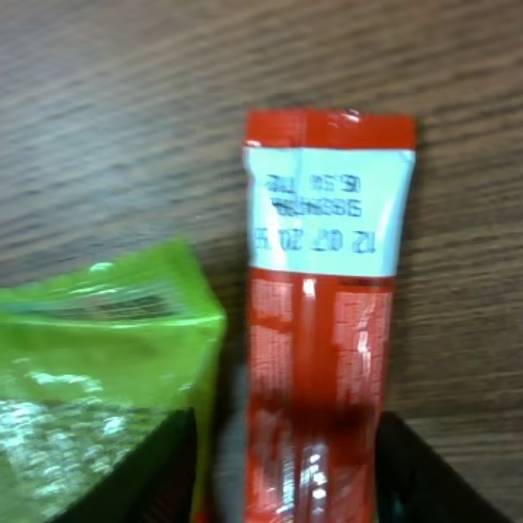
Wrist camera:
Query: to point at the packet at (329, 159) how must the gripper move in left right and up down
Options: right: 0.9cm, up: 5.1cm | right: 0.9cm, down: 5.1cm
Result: right: 0.9cm, up: 5.1cm
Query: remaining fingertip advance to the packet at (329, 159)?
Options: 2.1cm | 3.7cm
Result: 2.1cm
